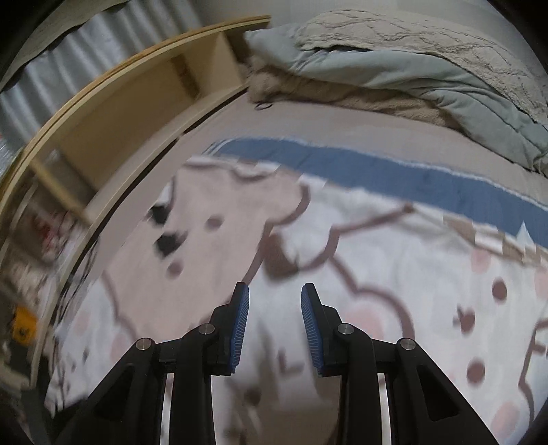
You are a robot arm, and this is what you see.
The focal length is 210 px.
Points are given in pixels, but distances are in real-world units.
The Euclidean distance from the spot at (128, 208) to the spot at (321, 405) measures 497 mm.
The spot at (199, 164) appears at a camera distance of 342 mm.
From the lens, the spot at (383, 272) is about 186 mm away.
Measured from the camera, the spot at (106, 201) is 420 mm away.
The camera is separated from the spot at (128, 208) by 392 mm.
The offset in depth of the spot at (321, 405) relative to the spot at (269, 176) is -160 mm.
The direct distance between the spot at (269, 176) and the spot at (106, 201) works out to 454 mm.
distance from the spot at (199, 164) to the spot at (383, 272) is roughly 328 mm
